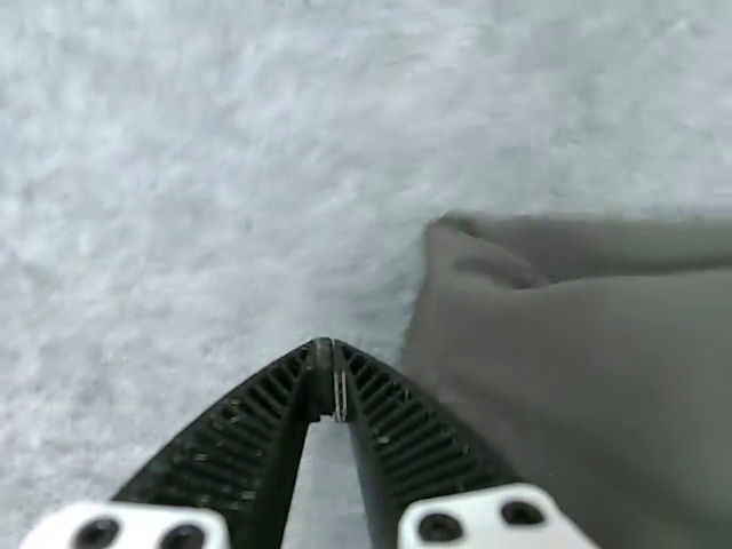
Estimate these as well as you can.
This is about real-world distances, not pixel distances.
* **the point at column 118, row 195 → the point at column 34, row 169 length:** 2.1 centimetres
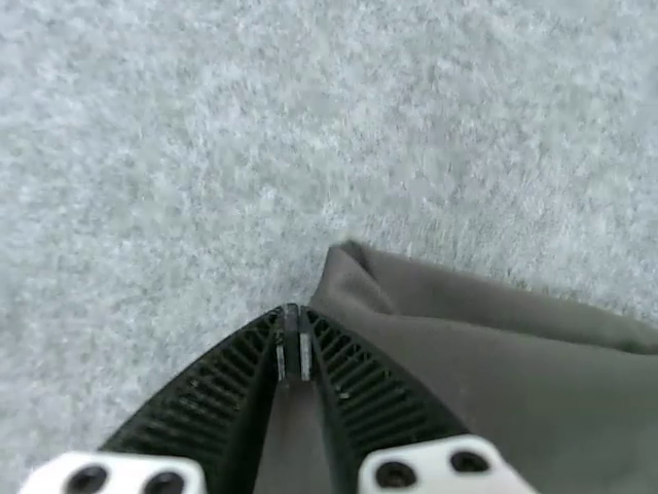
* **the point at column 214, row 463 → the point at column 325, row 263 length:** 7.3 centimetres
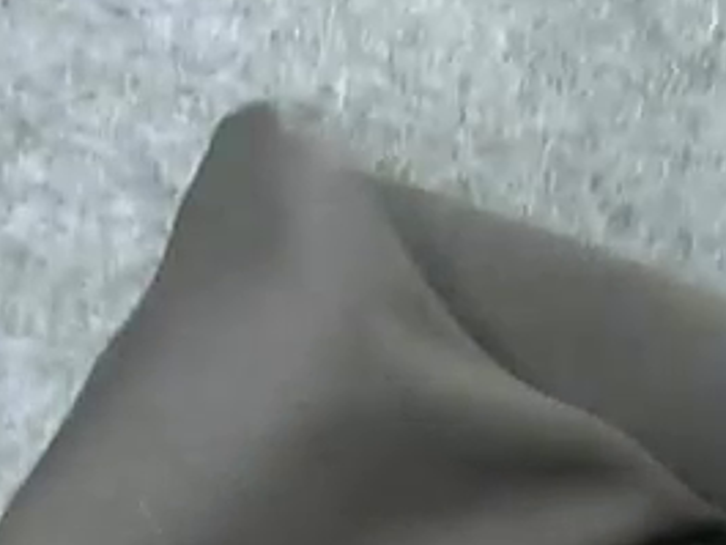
* **the point at column 699, row 135 → the point at column 620, row 450 length:** 4.3 centimetres
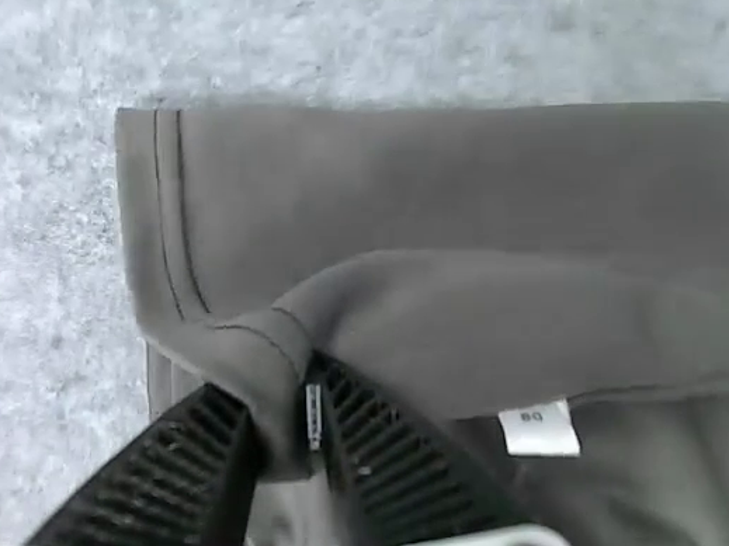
* **the point at column 728, row 59 → the point at column 292, row 390 length:** 17.9 centimetres
